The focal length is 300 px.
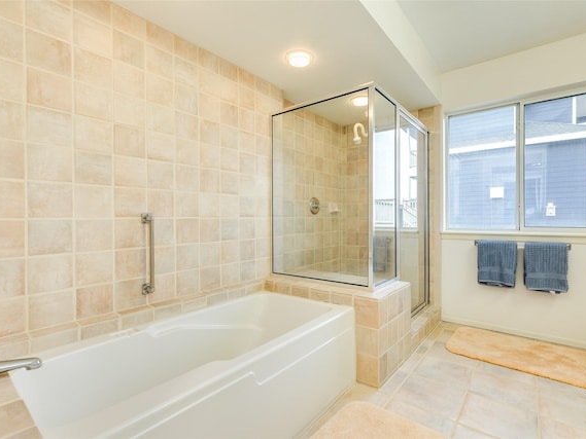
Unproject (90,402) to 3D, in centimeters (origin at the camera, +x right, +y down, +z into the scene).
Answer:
(-86, 78, 131)

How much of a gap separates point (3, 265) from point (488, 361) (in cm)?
286

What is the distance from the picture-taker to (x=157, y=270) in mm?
1805

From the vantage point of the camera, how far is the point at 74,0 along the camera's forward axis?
4.92 feet

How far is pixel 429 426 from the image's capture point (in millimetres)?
1484

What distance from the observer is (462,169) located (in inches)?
115

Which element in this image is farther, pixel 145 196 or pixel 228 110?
pixel 228 110

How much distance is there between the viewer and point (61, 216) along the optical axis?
4.78 feet

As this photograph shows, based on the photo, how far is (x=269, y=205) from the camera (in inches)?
100

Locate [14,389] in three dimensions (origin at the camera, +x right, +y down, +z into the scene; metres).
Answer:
(-0.80, 0.49, 0.90)

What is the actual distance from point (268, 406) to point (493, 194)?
8.83 ft

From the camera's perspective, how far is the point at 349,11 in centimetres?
162

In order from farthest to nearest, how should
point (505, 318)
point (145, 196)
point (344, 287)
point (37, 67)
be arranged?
point (505, 318) > point (344, 287) > point (145, 196) > point (37, 67)

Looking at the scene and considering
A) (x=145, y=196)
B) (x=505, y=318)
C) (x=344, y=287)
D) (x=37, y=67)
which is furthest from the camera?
(x=505, y=318)

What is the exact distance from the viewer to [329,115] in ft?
8.56

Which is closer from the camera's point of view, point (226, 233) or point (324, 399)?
point (324, 399)

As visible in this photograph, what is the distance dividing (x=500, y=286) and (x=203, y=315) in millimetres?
2506

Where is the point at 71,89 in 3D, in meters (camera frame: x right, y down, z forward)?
(-1.07, -0.63, 1.49)

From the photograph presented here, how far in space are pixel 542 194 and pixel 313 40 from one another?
7.63 ft

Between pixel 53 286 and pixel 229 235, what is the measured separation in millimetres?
1026

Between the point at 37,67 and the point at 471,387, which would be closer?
the point at 37,67

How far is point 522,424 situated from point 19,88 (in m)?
2.86

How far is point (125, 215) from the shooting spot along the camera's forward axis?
167 centimetres
